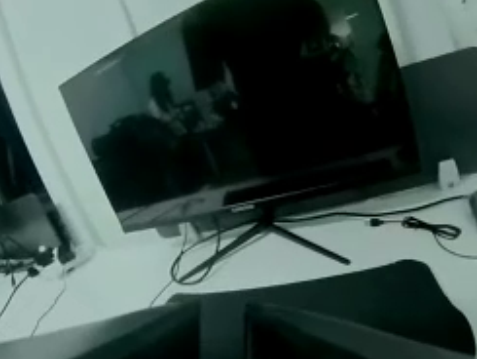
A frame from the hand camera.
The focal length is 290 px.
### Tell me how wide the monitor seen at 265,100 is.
0.374m.

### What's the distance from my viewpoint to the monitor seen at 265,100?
0.461m.

